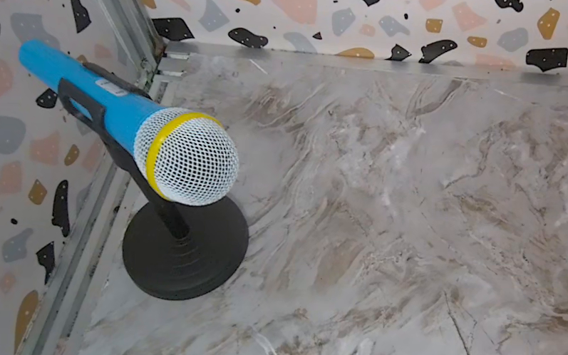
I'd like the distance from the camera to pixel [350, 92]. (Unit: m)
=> ~0.600 metres
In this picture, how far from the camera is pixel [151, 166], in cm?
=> ~29.1 centimetres
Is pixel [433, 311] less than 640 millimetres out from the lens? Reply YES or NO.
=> YES
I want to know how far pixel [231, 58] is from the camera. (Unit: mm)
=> ~657 millimetres
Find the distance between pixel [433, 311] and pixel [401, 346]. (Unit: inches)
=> ~1.7 inches
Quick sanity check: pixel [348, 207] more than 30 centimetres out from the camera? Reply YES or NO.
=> YES
